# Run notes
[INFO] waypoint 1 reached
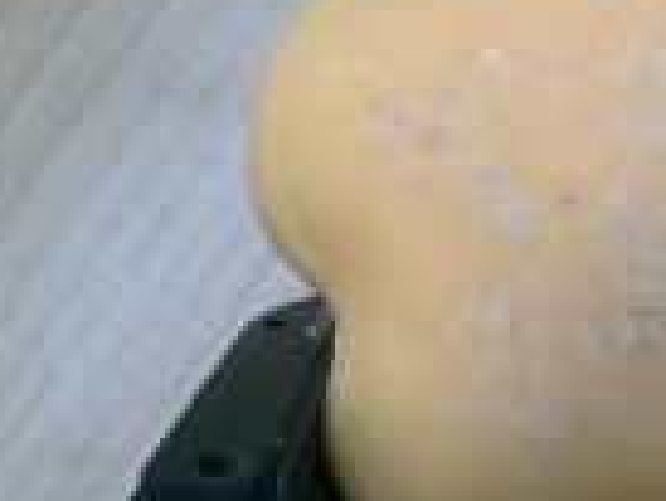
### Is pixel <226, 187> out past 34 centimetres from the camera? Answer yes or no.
no

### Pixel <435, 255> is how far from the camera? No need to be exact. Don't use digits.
seven centimetres

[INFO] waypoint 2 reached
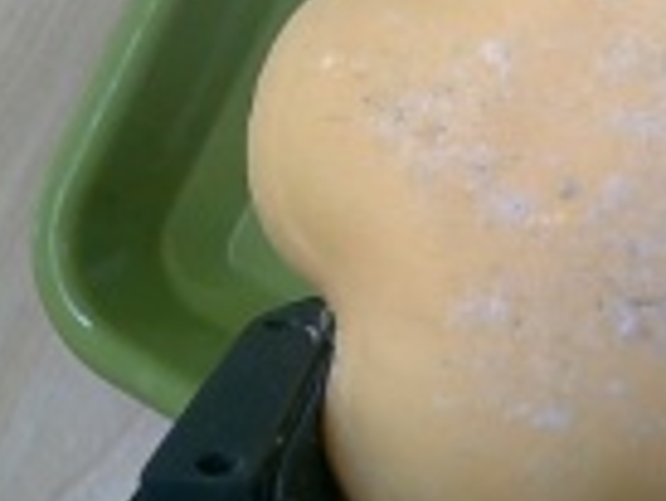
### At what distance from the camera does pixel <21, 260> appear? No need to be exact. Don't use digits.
nineteen centimetres

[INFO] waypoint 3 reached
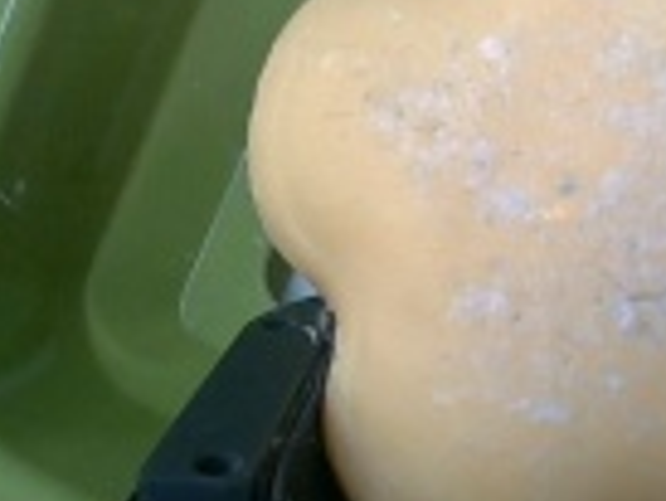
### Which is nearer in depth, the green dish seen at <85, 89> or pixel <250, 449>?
pixel <250, 449>

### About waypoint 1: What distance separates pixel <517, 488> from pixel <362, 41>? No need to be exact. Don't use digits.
three centimetres

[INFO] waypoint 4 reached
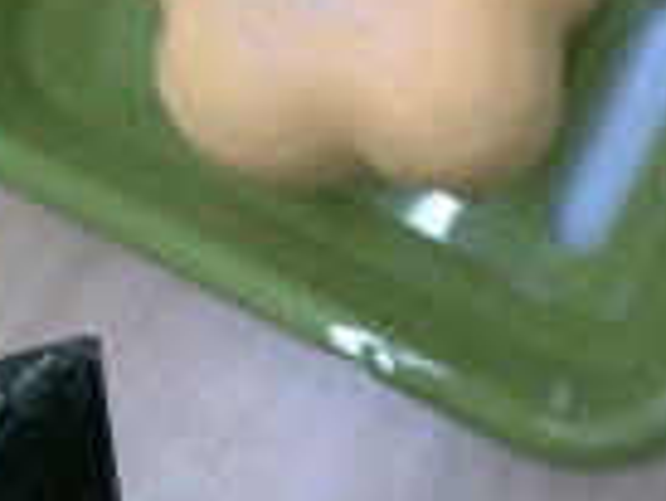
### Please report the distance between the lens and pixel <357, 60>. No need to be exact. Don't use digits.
twelve centimetres

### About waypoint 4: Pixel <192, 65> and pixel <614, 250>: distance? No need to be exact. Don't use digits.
six centimetres

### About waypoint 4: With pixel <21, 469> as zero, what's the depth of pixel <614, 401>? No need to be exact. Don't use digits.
four centimetres

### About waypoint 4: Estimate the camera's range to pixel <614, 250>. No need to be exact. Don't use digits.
fourteen centimetres

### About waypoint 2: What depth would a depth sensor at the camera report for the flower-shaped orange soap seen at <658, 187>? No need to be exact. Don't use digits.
seven centimetres

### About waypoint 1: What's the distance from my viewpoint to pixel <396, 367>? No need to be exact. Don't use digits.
eight centimetres

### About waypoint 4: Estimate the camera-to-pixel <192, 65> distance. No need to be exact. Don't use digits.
thirteen centimetres

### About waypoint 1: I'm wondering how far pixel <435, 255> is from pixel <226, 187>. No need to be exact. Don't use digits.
nine centimetres

